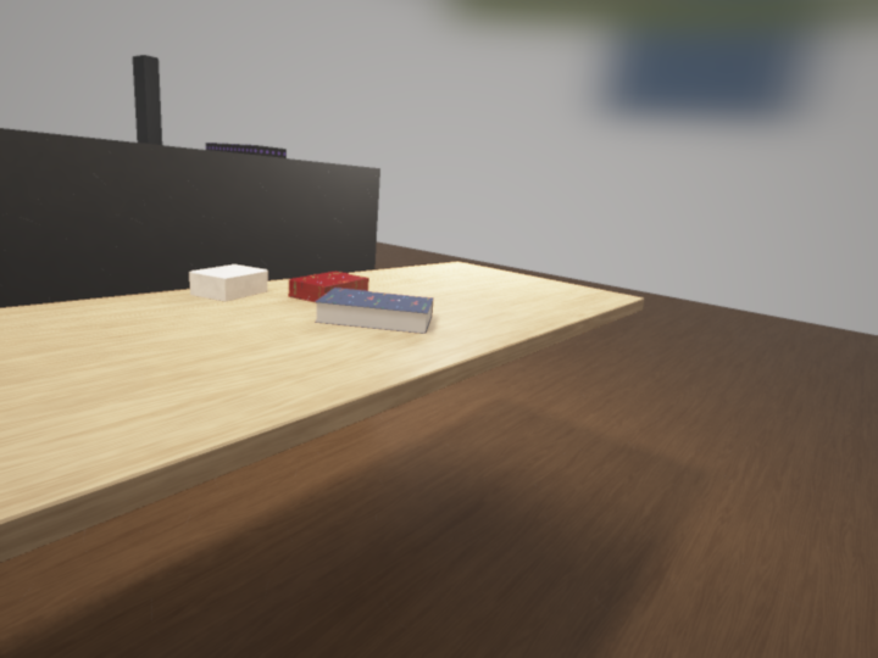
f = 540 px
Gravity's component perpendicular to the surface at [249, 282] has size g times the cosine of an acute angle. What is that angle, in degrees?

90

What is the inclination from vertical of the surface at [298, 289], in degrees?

1

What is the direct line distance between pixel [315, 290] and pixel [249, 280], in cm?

11.8

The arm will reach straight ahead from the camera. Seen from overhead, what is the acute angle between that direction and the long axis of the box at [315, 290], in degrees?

25

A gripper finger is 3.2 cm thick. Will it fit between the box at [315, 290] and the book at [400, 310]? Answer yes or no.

no

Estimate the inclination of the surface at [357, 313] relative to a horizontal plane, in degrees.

89

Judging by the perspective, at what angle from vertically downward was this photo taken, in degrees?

75

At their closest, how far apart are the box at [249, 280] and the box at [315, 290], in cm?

5.2

